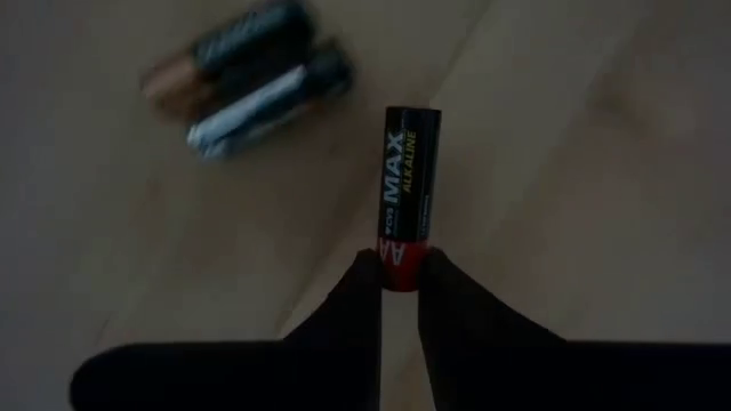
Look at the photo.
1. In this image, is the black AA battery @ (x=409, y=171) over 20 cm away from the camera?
No.
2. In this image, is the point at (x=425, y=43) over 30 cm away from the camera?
No.
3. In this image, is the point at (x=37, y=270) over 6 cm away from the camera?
Yes.
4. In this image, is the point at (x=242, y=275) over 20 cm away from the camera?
No.
